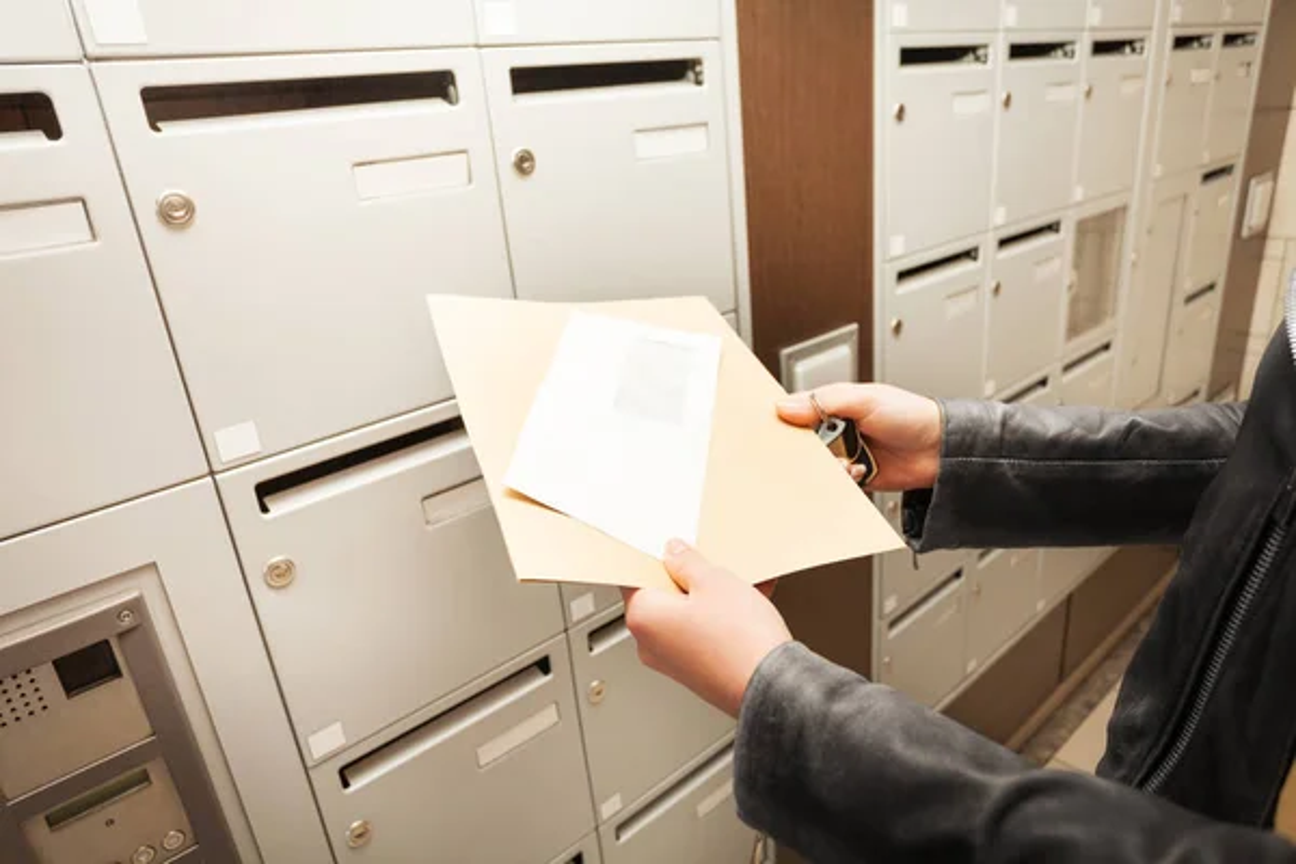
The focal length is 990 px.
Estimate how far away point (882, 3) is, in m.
1.046
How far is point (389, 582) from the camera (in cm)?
81.5
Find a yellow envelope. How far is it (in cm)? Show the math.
Pixel: (744, 465)
Edges: (446, 361), (899, 547)
Size in the image = √((899 - 446)² + (547 - 361)²) = 490 px
True size ≈ 34.4 cm
Depth = focal length × true size / size in the image = 990 × 34.4 / 490 = 69.5 cm
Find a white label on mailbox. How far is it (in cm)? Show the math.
Pixel: (411, 176)
Edges: (357, 182), (469, 167)
Size in the image = √((469 - 357)² + (182 - 167)²) = 113 px
True size ≈ 8.6 cm
Depth = focal length × true size / size in the image = 990 × 8.6 / 113 = 75.3 cm
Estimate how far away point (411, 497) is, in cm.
81.2
